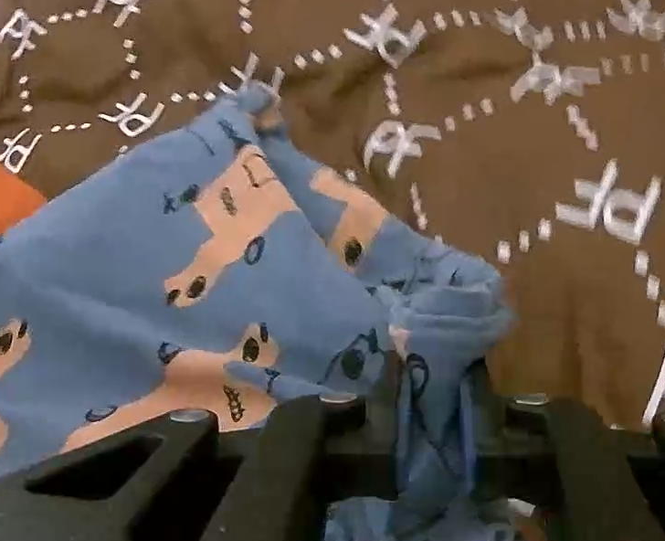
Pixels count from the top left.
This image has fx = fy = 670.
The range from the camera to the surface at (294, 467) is eight centimetres.
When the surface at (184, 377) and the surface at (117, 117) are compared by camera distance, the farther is the surface at (117, 117).
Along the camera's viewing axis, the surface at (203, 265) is twenty-two centimetres out.
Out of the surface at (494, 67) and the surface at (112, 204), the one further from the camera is the surface at (494, 67).
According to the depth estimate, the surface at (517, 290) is twenty-three centimetres from the camera.
